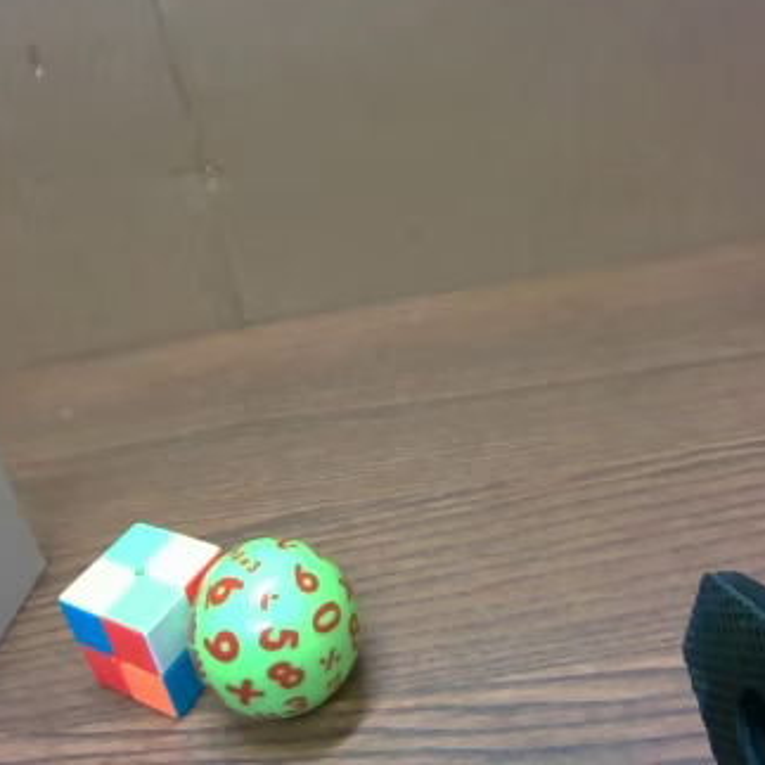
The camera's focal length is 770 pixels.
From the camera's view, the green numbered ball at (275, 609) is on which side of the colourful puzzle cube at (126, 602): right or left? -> right
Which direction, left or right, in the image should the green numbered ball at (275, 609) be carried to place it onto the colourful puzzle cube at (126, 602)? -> left
